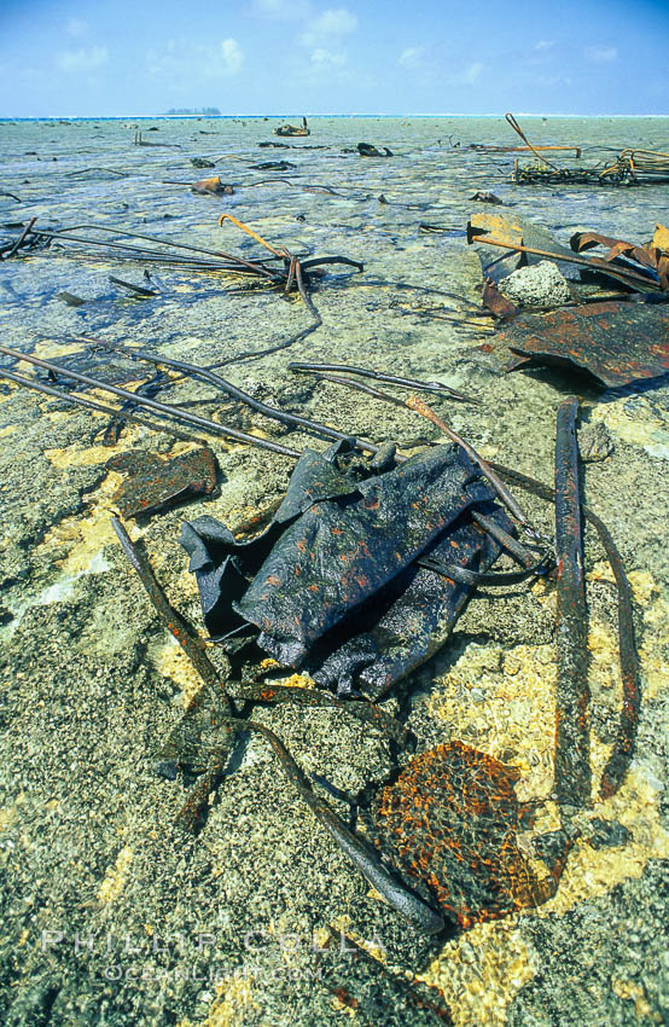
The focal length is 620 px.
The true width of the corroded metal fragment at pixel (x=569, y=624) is 5.5 cm.
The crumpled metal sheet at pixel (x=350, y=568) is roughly 60.4 cm across.
